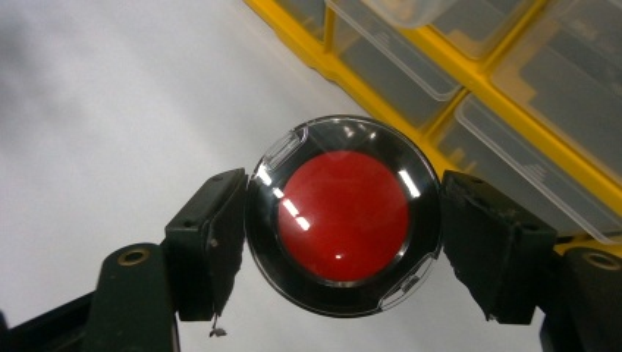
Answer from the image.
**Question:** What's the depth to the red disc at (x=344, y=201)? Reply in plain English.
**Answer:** Around 8.7 centimetres.

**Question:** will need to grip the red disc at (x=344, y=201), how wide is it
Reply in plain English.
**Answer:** roughly 3.5 centimetres

